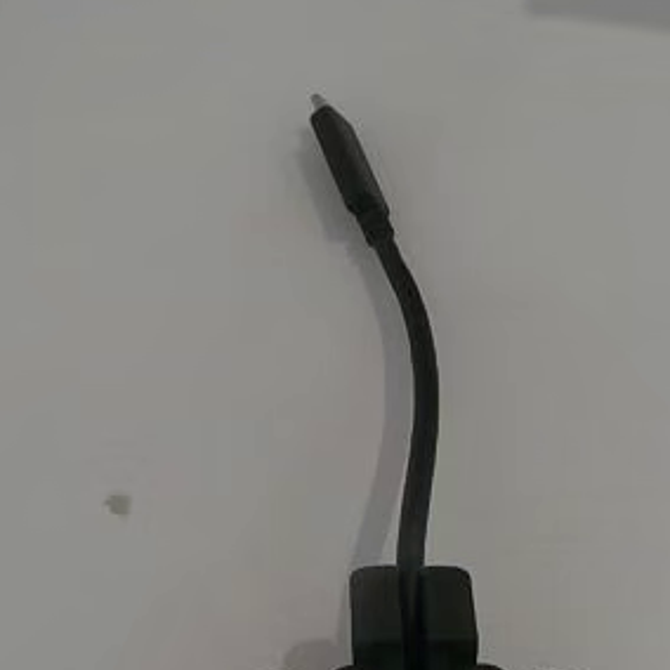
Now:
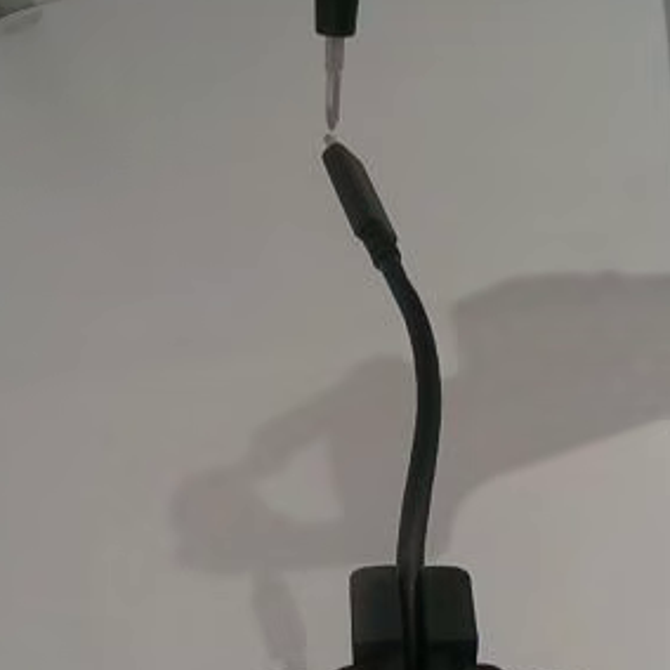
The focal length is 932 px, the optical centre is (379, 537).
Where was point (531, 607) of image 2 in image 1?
out of view
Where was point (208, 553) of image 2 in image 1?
[298, 65]
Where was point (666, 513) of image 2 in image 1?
out of view
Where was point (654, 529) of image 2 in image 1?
out of view
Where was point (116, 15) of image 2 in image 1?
out of view
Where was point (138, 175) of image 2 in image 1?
out of view
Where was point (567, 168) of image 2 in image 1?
out of view
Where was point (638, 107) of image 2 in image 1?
out of view
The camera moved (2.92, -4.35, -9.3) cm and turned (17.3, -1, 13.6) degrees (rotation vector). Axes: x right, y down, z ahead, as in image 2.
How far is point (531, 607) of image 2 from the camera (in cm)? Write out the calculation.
Same point in image 1: out of view, so can't triangulate
Depth by eye ≈ 31.4 cm
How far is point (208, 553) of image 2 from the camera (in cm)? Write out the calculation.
Same point in image 1: (298, 65)
Lens distortion: small
With the camera's turn undone = (298, 65) rotated by (-17.3, 1, -13.6) degrees = (254, 405)
Parallax in y = 405 − 553 = -148 px
Pixels from centre = 405 − 537 = -132 px
Depth = (focal length × move down − pixels from centre × move ahead) ÷ parallax = (932 × (-4.35) − (-132) × (-9.3)) ÷ (-148) = (-4054.2 − 1227.6) ÷ (-148) = -5281.8 ÷ (-148) = 35.7 cm
